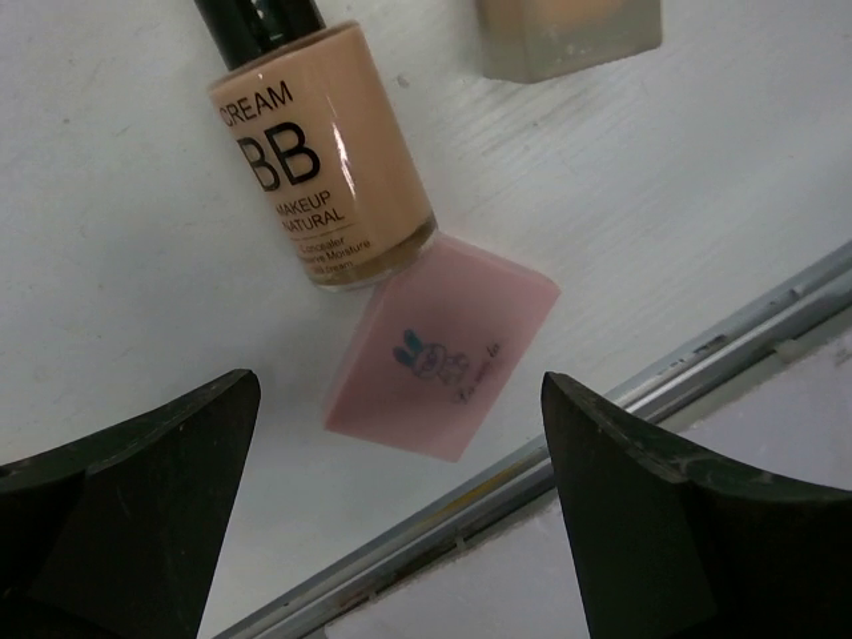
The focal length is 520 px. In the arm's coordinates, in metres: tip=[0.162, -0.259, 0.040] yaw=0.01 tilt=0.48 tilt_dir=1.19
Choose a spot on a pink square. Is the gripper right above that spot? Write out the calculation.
Pink square: pixel (445, 333)
Where the gripper would land: (389, 357)
Gap right in the picture ≈ 0.018 m
Gap up in the picture ≈ 0.007 m
Picture right, in the arm's axes = (cos(yaw), sin(yaw)) = (cos(0.01), sin(0.01)) = (1.000, 0.010)
Picture up, in the arm's axes = (-sin(yaw), cos(yaw)) = (-0.010, 1.000)
Move = gap right · picture right + gap up · picture up = 0.018 · (1.000, 0.010) + 0.007 · (-0.010, 1.000) = (0.018, 0.007) m
Target = tip + move = (0.162, -0.259) + (0.018, 0.007) = (0.180, -0.252) m
Length of the move = √(0.018² + 0.007²) = 0.019 m
Lined up (within 0.02 m)? 0.019 < 0.02, so yes
